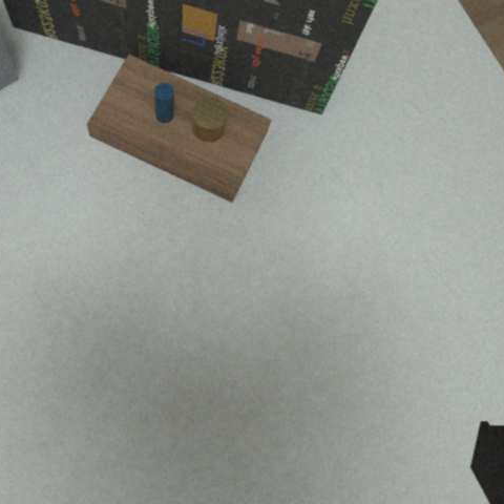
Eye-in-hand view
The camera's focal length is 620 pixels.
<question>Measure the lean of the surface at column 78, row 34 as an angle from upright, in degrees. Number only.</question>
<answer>0</answer>
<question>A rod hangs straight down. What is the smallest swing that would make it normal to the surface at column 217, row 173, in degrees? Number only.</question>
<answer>0</answer>
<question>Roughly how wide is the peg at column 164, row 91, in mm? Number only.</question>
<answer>11</answer>
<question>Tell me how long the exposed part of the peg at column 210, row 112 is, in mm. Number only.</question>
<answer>16</answer>
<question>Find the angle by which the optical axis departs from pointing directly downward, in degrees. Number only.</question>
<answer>18</answer>
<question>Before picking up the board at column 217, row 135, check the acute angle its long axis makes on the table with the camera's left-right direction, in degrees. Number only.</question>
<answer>24</answer>
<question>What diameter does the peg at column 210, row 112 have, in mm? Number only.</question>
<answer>19</answer>
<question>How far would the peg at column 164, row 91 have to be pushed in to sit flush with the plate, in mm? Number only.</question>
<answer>26</answer>
